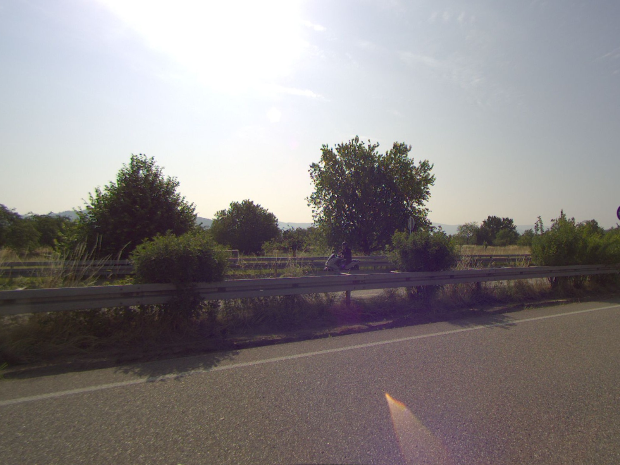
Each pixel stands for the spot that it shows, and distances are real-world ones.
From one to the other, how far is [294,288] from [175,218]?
1255cm

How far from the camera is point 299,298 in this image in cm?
736

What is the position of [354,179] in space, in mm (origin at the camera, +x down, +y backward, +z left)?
(-4334, -32253, -3790)

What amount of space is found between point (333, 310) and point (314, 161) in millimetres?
28995

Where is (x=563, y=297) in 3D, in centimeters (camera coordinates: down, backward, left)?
(162, -954, -661)

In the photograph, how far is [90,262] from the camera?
1499 cm

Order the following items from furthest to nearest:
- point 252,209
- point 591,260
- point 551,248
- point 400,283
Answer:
point 252,209
point 591,260
point 551,248
point 400,283

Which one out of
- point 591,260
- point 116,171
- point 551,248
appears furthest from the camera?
point 116,171

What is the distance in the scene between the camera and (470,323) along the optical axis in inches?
247

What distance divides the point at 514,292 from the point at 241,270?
7.14m

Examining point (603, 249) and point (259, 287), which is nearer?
point (259, 287)

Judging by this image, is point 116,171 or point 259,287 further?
point 116,171

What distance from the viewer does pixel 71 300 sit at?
5.33 meters

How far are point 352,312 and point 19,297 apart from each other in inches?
205

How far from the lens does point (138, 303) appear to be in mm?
6082

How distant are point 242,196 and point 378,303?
6128cm

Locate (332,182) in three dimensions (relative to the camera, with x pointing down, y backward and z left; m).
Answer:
(-4.15, -32.94, -1.95)

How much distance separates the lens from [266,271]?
7374 mm

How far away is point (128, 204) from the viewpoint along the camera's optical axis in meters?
17.0

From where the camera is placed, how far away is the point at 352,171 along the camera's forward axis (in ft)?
107

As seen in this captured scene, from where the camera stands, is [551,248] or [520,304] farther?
[551,248]

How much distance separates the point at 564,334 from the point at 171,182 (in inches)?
698

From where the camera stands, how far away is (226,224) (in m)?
64.7
